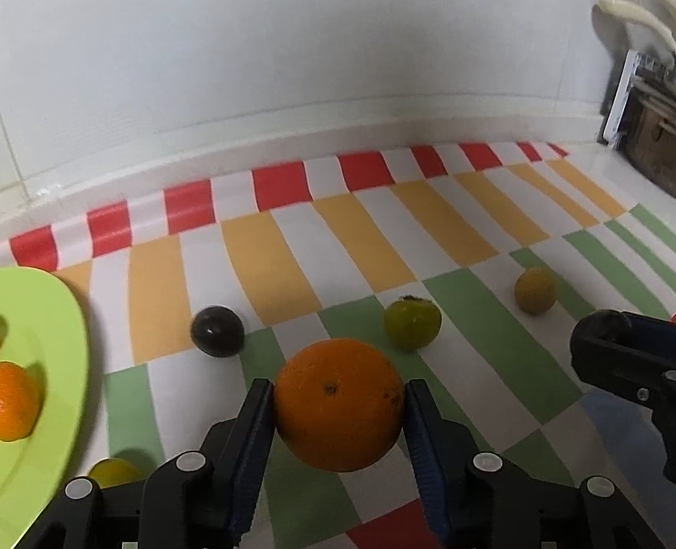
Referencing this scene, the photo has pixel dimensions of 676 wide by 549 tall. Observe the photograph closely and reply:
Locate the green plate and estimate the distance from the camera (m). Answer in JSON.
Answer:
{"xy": [46, 304], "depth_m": 0.191}

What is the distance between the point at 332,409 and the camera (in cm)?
10.2

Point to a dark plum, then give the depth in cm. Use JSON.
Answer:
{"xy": [217, 329], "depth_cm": 18.2}

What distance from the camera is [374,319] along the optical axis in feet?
0.71

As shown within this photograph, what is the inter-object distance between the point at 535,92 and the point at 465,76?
0.13m

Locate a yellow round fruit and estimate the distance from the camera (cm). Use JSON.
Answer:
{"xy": [534, 290], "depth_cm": 21.3}

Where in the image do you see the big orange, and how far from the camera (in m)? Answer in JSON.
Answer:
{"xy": [340, 412], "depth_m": 0.101}

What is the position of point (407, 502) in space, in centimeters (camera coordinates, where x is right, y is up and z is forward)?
(2.9, -9.5, 14.1)

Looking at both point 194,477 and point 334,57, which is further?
point 334,57

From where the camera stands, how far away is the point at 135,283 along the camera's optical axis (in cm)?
23.1

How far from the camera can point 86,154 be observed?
0.24 meters

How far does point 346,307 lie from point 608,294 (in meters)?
0.20

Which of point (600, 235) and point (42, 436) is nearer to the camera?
point (42, 436)

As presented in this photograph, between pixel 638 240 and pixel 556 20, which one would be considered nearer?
pixel 638 240

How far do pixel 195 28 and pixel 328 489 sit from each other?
29.2 centimetres

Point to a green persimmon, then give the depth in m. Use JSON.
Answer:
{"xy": [411, 325], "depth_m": 0.190}

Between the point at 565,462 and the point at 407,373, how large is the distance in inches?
3.76

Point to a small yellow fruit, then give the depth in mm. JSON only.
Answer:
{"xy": [116, 472], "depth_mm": 122}

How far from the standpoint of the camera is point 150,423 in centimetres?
16.2

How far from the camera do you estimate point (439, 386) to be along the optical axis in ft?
0.61

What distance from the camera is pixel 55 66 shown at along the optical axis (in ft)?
0.61

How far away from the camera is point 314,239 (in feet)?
0.88

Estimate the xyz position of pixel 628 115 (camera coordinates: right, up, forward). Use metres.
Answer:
(0.438, 0.247, 0.431)
